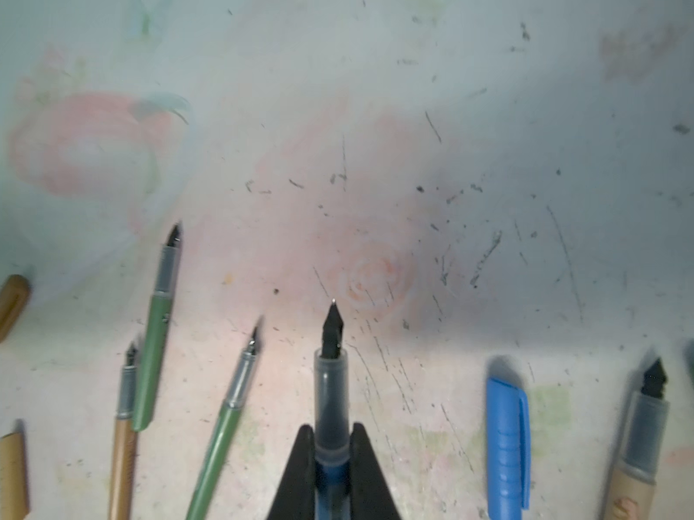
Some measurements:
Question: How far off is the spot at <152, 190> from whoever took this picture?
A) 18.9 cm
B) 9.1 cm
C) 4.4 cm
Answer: A

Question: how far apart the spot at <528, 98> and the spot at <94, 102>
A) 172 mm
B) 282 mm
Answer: B

